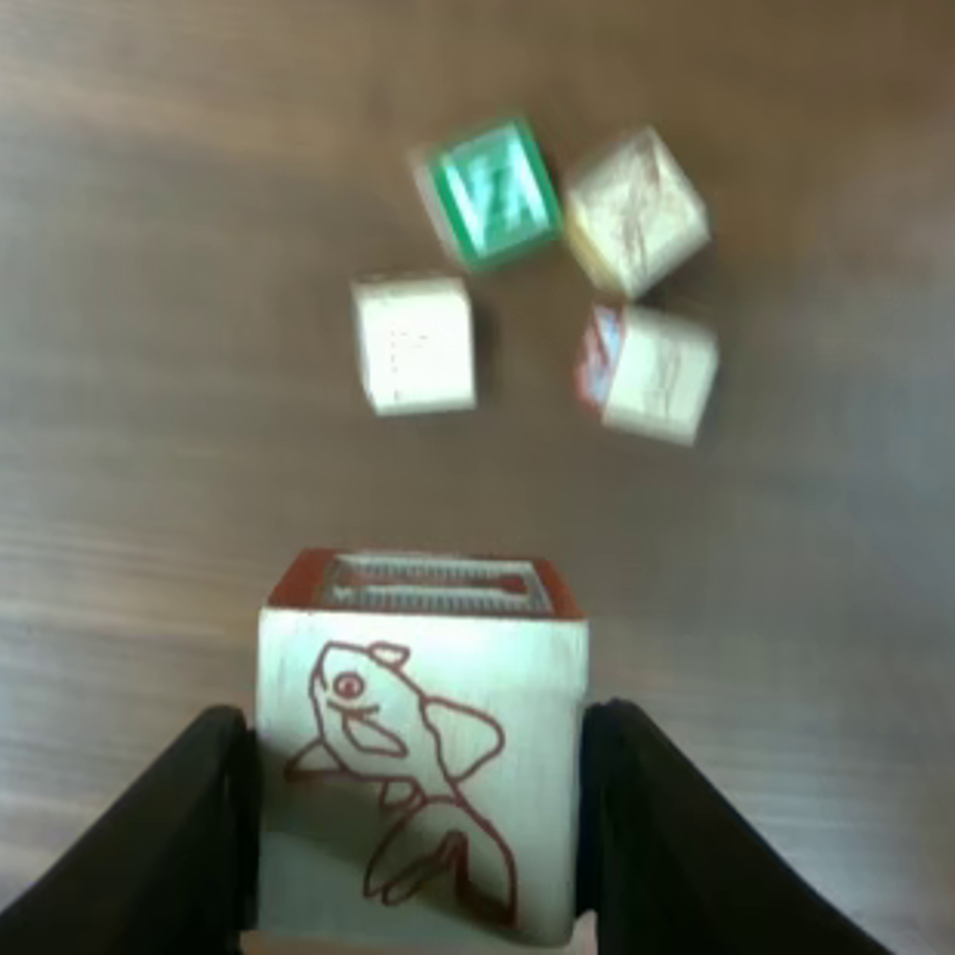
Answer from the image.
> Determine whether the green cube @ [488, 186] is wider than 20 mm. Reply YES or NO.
YES
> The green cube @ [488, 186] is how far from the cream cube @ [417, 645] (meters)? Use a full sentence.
Between the cream cube @ [417, 645] and the green cube @ [488, 186], the distance is 0.203 m.
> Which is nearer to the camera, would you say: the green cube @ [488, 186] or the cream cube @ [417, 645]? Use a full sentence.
Between the green cube @ [488, 186] and the cream cube @ [417, 645], the one more in the foreground is the cream cube.
